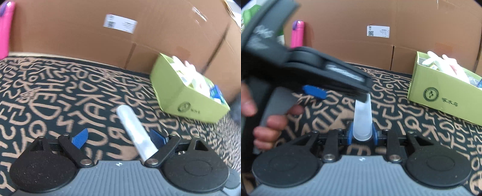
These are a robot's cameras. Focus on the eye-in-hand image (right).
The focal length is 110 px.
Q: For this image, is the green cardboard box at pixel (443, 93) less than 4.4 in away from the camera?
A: No.
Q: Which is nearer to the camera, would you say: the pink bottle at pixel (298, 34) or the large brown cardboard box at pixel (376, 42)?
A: large brown cardboard box
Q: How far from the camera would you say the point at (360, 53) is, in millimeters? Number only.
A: 398
